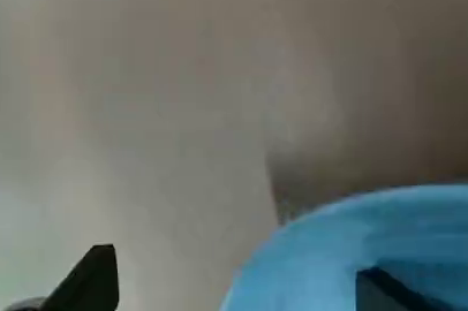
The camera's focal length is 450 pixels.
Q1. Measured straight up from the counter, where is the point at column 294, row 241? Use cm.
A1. 1.6

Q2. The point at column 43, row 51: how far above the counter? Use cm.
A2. 0.0

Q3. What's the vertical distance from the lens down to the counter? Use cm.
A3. 11.3

